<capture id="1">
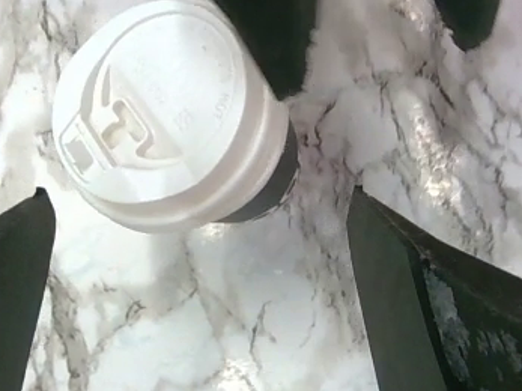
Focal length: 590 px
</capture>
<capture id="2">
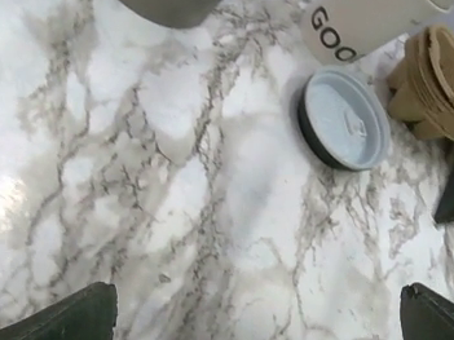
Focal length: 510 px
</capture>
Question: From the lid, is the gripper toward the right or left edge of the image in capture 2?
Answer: Left

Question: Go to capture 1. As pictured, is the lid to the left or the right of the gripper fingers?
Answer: Left

